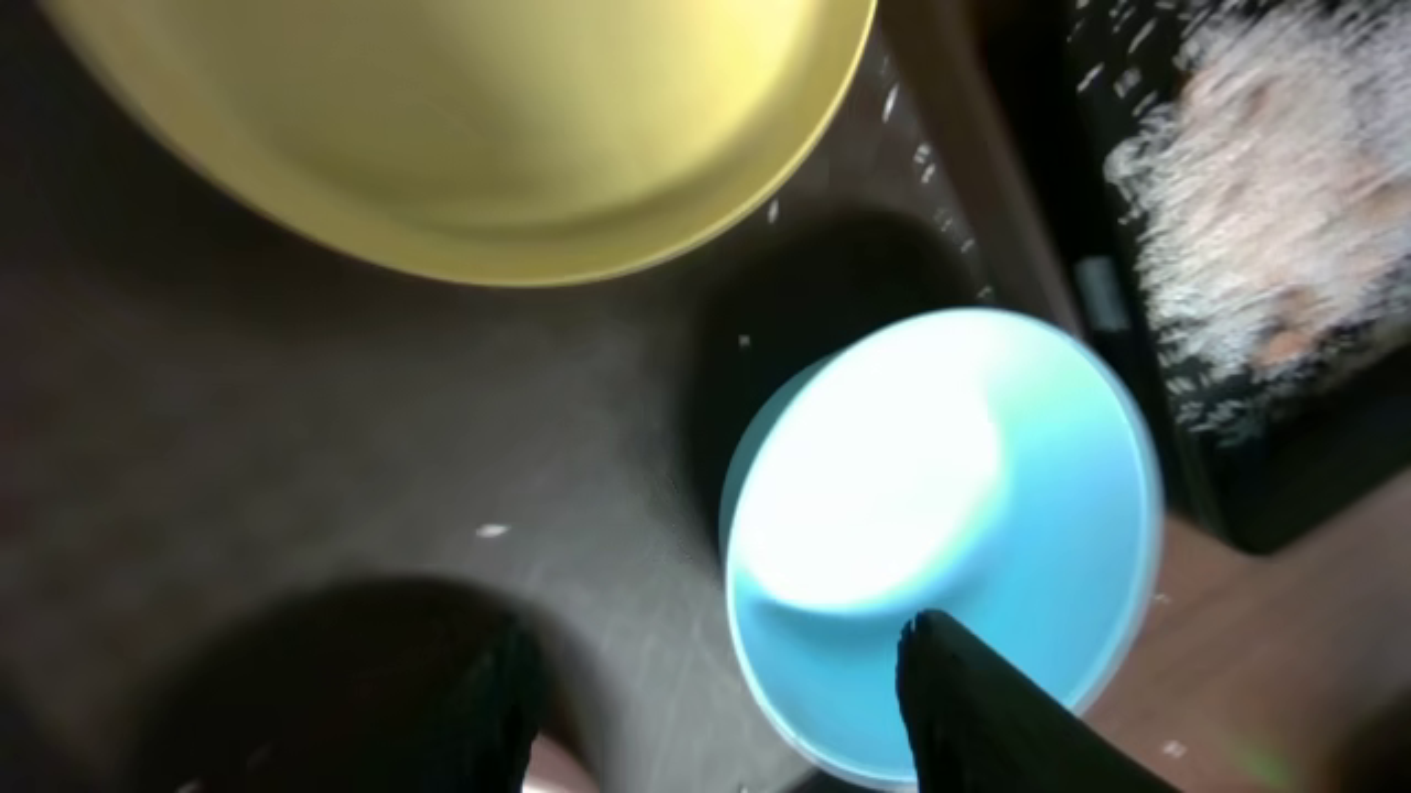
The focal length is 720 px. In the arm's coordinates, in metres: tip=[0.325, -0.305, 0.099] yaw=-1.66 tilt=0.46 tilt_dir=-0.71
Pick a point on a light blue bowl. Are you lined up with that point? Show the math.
Light blue bowl: pixel (1041, 573)
Going straight down, the gripper lands at: (599, 488)
Gap right in the picture ≈ 0.128 m
Gap up in the picture ≈ -0.027 m
Picture right, in the arm's axes = (cos(yaw), sin(yaw)) = (cos(-1.66), sin(-1.66)) = (-0.089, -0.996)
Picture up, in the arm's axes = (-sin(yaw), cos(yaw)) = (0.996, -0.089)
Move = gap right × picture right + gap up × picture up = 0.128 × (-0.089, -0.996) + (-0.027) × (0.996, -0.089) = (-0.038, -0.125) m
Target = tip + move = (0.325, -0.305) + (-0.038, -0.125) = (0.287, -0.430) m
Length of the move = √((-0.038)² + (-0.125)²) = 0.131 m
Lined up (within 0.02 m)? 0.131 ≥ 0.02, so no
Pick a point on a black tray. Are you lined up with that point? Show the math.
Black tray: pixel (1266, 485)
Going straight down, the gripper lands at: (599, 488)
Gap right in the picture ≈ 0.225 m
Gap up in the picture ≈ -0.007 m
Picture right, in the arm's axes = (cos(yaw), sin(yaw)) = (cos(-1.66), sin(-1.66)) = (-0.089, -0.996)
Picture up, in the arm's axes = (-sin(yaw), cos(yaw)) = (0.996, -0.089)
Move = gap right × picture right + gap up × picture up = 0.225 × (-0.089, -0.996) + (-0.007) × (0.996, -0.089) = (-0.027, -0.223) m
Target = tip + move = (0.325, -0.305) + (-0.027, -0.223) = (0.298, -0.528) m
Length of the move = √((-0.027)² + (-0.223)²) = 0.225 m
Lined up (within 0.02 m)? 0.225 ≥ 0.02, so no
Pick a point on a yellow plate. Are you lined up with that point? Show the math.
Yellow plate: pixel (497, 142)
Going straight down, the gripper lands at: (599, 488)
Gap right in the picture ≈ -0.025 m
Gap up in the picture ≈ 0.090 m
Picture right, in the arm's axes = (cos(yaw), sin(yaw)) = (cos(-1.66), sin(-1.66)) = (-0.089, -0.996)
Picture up, in the arm's axes = (-sin(yaw), cos(yaw)) = (0.996, -0.089)
Move = gap right × picture right + gap up × picture up = -0.025 × (-0.089, -0.996) + 0.090 × (0.996, -0.089) = (0.092, 0.017) m
Target = tip + move = (0.325, -0.305) + (0.092, 0.017) = (0.417, -0.288) m
Length of the move = √(0.092² + 0.017²) = 0.094 m
Lined up (within 0.02 m)? 0.094 ≥ 0.02, so no
